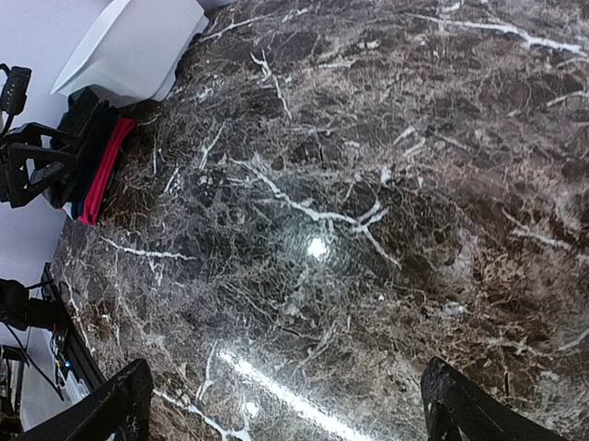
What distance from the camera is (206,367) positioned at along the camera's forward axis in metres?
0.288

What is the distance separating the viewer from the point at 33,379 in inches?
22.15

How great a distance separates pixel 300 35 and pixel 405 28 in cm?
14.6

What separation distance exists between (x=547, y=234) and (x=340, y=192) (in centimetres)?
17.2

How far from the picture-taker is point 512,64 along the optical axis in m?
0.210

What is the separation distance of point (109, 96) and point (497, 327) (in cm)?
69.3

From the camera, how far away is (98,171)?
1.662 feet

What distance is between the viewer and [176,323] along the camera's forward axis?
328mm

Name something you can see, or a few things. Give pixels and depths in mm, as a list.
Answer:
- bin (128,47): 416 mm

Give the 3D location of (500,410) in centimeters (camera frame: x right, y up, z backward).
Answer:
(5.4, -4.7, -5.6)

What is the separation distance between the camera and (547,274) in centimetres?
16.2

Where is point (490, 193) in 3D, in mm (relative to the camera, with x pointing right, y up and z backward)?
(151, 21, -200)

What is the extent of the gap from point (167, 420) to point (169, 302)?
0.142 meters

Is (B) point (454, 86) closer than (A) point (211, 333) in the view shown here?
Yes

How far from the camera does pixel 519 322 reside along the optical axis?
0.164 m

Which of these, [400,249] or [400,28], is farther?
[400,28]

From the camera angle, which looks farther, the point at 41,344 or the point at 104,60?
the point at 41,344

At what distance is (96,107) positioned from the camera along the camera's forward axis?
46.8 centimetres
